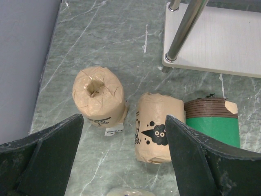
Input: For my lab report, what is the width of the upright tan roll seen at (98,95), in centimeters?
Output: Probably around 9.3 centimeters.
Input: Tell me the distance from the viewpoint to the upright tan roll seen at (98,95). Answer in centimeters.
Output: It's about 31.0 centimeters away.
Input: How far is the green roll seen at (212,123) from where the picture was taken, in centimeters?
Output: The green roll seen at (212,123) sits about 31.5 centimeters away.
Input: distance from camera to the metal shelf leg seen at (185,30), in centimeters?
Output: Looks like 29.4 centimeters.
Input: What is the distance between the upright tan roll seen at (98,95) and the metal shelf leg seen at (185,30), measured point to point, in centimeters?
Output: I'd say 20.4 centimeters.
